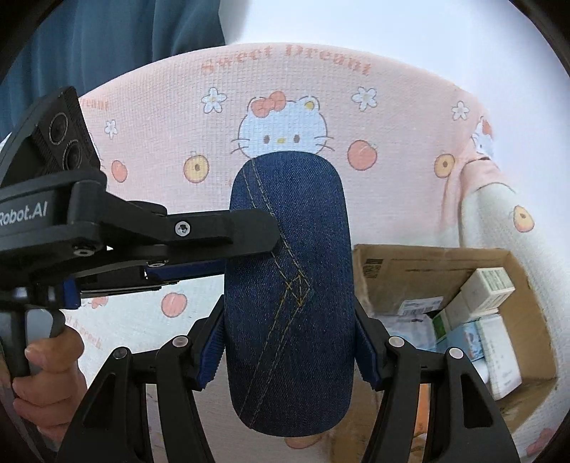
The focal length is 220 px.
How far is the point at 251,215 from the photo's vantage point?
8.7 centimetres

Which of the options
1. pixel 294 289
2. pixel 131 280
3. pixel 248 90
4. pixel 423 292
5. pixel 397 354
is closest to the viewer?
pixel 397 354

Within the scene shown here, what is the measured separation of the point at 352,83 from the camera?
348mm

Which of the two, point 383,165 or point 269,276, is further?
point 383,165

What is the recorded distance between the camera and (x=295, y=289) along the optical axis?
91 millimetres

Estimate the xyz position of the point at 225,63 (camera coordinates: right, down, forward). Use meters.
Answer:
(-0.126, -0.372, 0.343)

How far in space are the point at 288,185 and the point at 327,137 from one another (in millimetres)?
368

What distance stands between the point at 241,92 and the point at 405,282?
1.483 ft

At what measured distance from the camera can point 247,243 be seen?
86mm

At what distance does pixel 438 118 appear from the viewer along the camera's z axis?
0.35 metres

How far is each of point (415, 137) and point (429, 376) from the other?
48.0 centimetres

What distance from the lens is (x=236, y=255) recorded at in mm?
83

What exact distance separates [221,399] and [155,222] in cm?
41.8

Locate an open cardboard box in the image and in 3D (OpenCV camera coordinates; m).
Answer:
[406,271], at (0.152, 0.040, 0.243)

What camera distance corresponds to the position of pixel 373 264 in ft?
0.79

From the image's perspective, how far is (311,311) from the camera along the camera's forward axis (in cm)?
8.9

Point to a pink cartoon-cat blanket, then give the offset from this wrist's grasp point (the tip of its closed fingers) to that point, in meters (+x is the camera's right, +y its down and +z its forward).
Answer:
[171,135], offset (-0.267, -0.278, 0.293)

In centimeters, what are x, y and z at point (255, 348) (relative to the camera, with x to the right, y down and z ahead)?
(-1.3, 4.9, 8.9)

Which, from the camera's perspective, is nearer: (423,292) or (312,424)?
(312,424)
